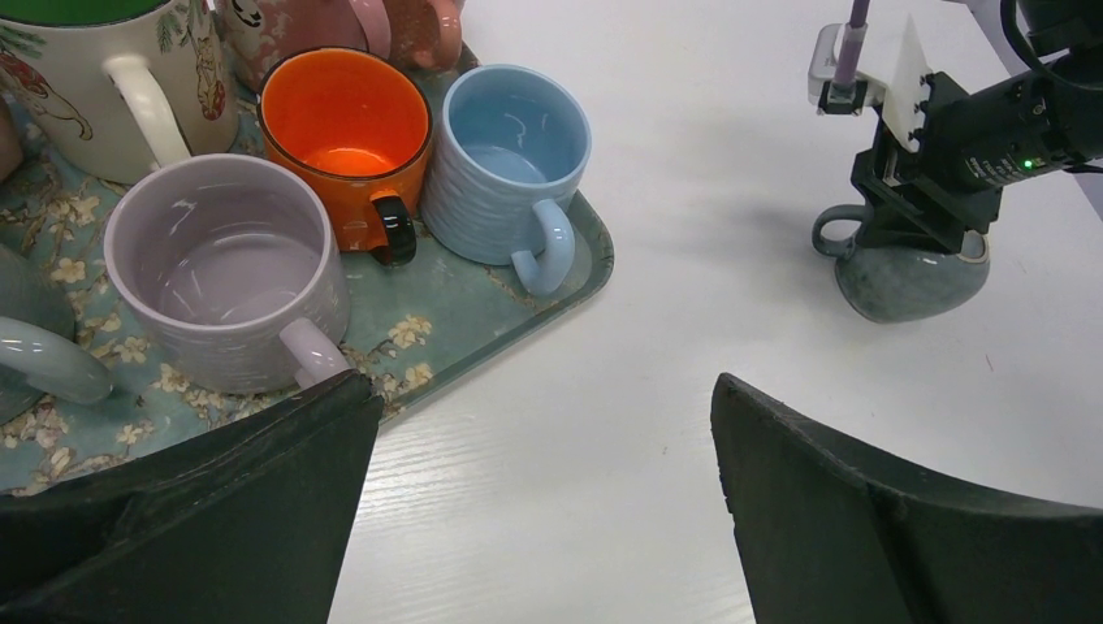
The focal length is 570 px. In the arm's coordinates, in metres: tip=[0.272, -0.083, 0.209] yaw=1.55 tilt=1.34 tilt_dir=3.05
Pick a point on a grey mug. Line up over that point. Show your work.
Grey mug: pixel (905, 285)
Spot straight below the gripper: (451, 490)
Offset right in the picture ≈ 0.322 m
Offset up in the picture ≈ 0.160 m
Picture right, in the arm's axes = (cos(yaw), sin(yaw)) = (cos(1.55), sin(1.55)) = (0.021, 1.000)
Picture up, in the arm's axes = (-sin(yaw), cos(yaw)) = (-1.000, 0.021)
Move = offset right · picture right + offset up · picture up = 0.322 · (0.021, 1.000) + 0.160 · (-1.000, 0.021) = (-0.153, 0.325) m
New position = tip + move = (0.272, -0.083) + (-0.153, 0.325) = (0.119, 0.242) m
Distance to move = √((-0.153)² + 0.325²) = 0.359 m
Lined up to begin with (within 0.02 m)? 0.359 ≥ 0.02, so no
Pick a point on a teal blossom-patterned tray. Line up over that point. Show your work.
Teal blossom-patterned tray: pixel (446, 308)
Spot straight below the gripper: (451, 490)
Offset right in the picture ≈ -0.014 m
Offset up in the picture ≈ 0.111 m
Picture right, in the arm's axes = (cos(yaw), sin(yaw)) = (cos(1.55), sin(1.55)) = (0.021, 1.000)
Picture up, in the arm's axes = (-sin(yaw), cos(yaw)) = (-1.000, 0.021)
Move = offset right · picture right + offset up · picture up = -0.014 · (0.021, 1.000) + 0.111 · (-1.000, 0.021) = (-0.111, -0.012) m
New position = tip + move = (0.272, -0.083) + (-0.111, -0.012) = (0.161, -0.095) m
Distance to move = √((-0.111)² + (-0.012)²) = 0.112 m
Lined up to begin with (within 0.02 m)? 0.112 ≥ 0.02, so no
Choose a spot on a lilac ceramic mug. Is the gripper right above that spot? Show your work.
Lilac ceramic mug: pixel (220, 247)
Spot straight below the gripper: (451, 490)
Offset right in the picture ≈ -0.148 m
Offset up in the picture ≈ 0.124 m
Picture right, in the arm's axes = (cos(yaw), sin(yaw)) = (cos(1.55), sin(1.55)) = (0.021, 1.000)
Picture up, in the arm's axes = (-sin(yaw), cos(yaw)) = (-1.000, 0.021)
Move = offset right · picture right + offset up · picture up = -0.148 · (0.021, 1.000) + 0.124 · (-1.000, 0.021) = (-0.127, -0.145) m
New position = tip + move = (0.272, -0.083) + (-0.127, -0.145) = (0.145, -0.228) m
Distance to move = √((-0.127)² + (-0.145)²) = 0.193 m
Lined up (within 0.02 m)? 0.193 ≥ 0.02, so no
